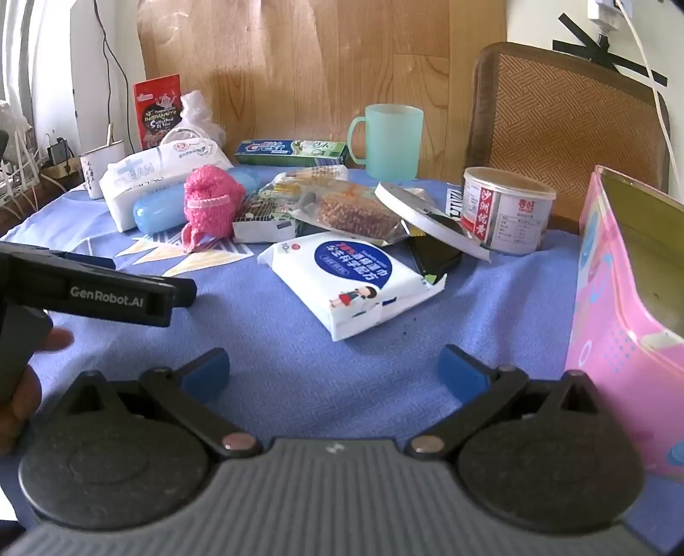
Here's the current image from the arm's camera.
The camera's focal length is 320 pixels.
What's the distance from my viewpoint to the point at (401, 390) (cm)?
13.8
Which is closest to the camera between the point at (569, 233) and the point at (462, 372)?
point at (462, 372)
how far is it the point at (249, 13) to the point at (211, 127)
[cm]
23.9
Which is further off, the point at (570, 68) or the point at (211, 127)?
point at (211, 127)
Which is the closer of the two, the point at (93, 112) or the point at (249, 13)?
point at (249, 13)
